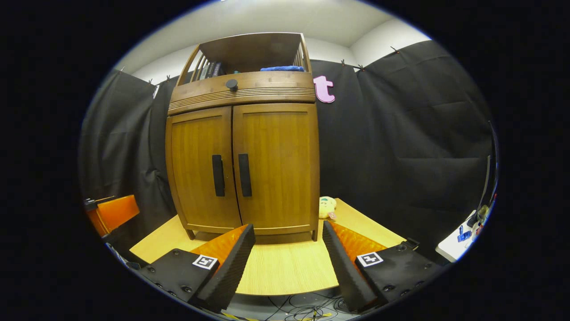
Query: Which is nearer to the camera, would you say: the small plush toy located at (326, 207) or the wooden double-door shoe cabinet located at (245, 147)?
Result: wooden double-door shoe cabinet
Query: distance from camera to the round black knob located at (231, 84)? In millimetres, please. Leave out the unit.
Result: 387
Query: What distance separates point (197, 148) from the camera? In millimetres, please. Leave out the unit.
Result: 429
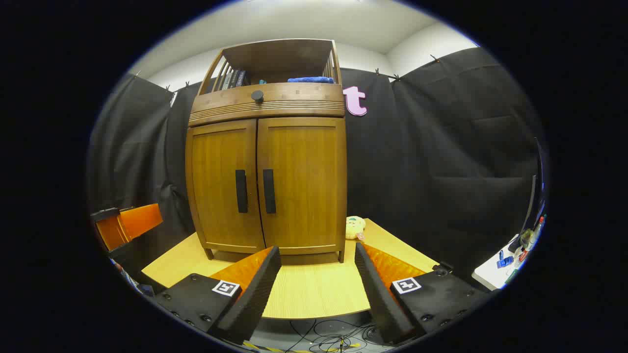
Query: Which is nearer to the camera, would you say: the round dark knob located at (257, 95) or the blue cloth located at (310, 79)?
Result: round dark knob
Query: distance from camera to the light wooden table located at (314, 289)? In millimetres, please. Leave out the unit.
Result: 426
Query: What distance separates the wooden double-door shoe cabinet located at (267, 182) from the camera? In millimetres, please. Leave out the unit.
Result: 455
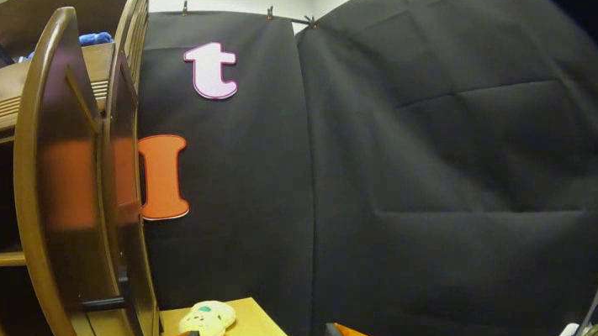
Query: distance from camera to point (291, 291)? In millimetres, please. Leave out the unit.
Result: 370
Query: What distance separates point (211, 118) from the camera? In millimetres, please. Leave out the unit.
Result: 339
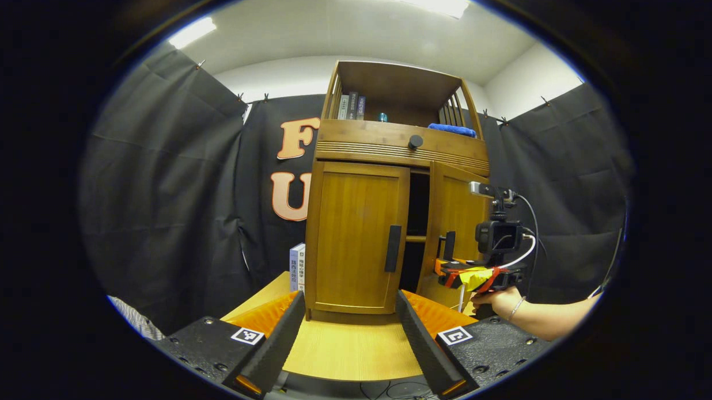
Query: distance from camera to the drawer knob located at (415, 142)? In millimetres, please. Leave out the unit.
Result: 470
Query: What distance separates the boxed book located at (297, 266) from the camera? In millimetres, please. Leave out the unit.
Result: 693
